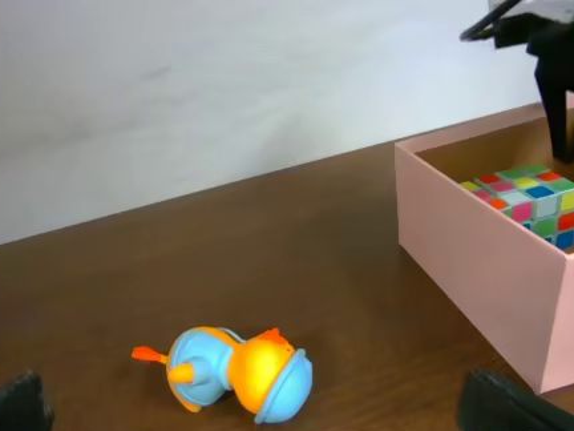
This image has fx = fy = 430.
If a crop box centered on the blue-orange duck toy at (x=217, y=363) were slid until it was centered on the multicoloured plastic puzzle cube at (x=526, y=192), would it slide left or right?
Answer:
right
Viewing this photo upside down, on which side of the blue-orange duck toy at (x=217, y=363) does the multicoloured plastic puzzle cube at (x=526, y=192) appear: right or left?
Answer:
left
